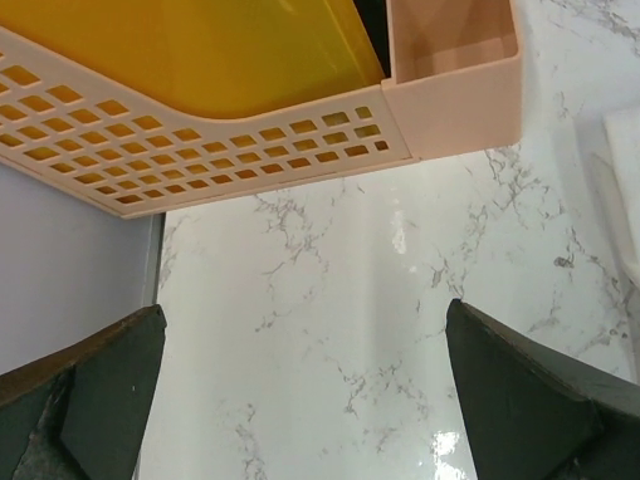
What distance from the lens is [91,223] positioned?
0.396 m

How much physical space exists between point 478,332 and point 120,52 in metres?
0.206

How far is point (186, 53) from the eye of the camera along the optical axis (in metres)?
0.237

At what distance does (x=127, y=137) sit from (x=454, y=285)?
0.722ft

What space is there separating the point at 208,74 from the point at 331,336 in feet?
0.579

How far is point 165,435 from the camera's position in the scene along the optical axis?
34.6cm

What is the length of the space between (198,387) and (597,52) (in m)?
0.348

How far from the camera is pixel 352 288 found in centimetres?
32.8

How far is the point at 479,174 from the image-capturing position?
0.320m

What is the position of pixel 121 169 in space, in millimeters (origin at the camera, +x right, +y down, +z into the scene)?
(-137, -49, 336)

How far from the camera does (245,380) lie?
33.6 cm

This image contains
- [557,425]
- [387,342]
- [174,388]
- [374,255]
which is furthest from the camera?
[174,388]

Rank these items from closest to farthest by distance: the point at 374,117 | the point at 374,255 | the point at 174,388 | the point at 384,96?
the point at 384,96 → the point at 374,117 → the point at 374,255 → the point at 174,388

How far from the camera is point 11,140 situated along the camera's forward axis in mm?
294

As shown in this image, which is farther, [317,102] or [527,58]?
[527,58]

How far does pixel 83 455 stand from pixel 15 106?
9.31 inches

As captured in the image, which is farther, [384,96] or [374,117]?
[374,117]

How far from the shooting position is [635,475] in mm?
63

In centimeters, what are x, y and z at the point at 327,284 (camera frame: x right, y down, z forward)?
(0.5, 3.1, 33.5)

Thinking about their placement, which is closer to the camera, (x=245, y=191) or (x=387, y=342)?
(x=387, y=342)

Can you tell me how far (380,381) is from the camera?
0.996ft

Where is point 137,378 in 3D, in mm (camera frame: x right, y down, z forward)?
(-46, 35, 123)

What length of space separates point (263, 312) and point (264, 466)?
0.335 ft
